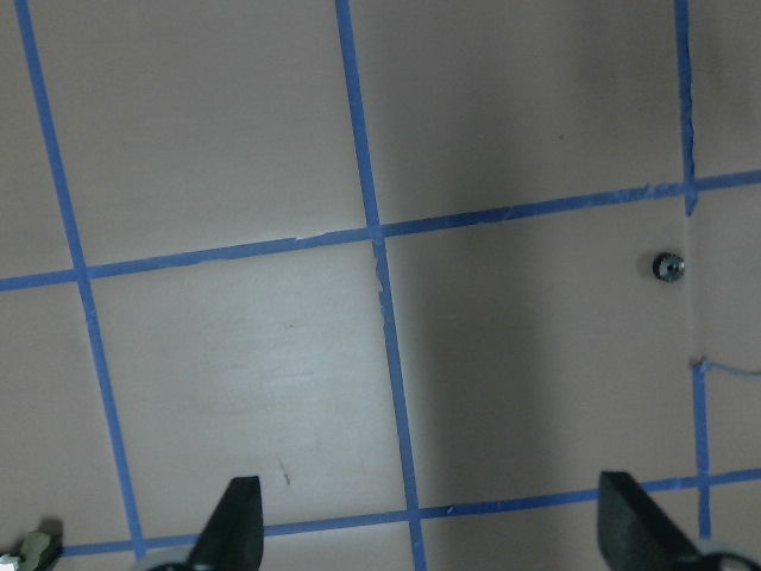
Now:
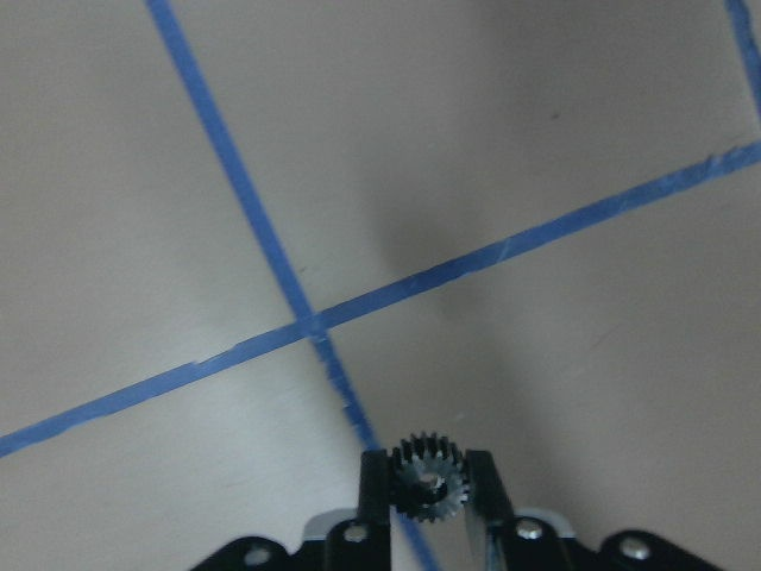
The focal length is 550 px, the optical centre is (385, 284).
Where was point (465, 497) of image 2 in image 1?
on the gripper
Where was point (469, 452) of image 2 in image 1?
on the gripper
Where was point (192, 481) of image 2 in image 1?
[40, 333]
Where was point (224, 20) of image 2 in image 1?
[172, 43]
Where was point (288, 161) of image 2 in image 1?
[181, 145]
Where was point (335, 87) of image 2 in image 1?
[228, 111]
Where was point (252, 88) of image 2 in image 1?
[175, 91]
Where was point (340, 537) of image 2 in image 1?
on the gripper
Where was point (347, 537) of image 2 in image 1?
on the gripper
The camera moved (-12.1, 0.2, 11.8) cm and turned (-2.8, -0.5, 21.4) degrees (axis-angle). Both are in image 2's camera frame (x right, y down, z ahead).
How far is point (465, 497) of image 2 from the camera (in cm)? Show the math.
Match in image 1: it moves with the camera, so can't triangulate
Depth by eye: about 15.2 cm
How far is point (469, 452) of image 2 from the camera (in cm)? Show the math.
Match in image 1: it moves with the camera, so can't triangulate
Depth by eye: about 15.5 cm
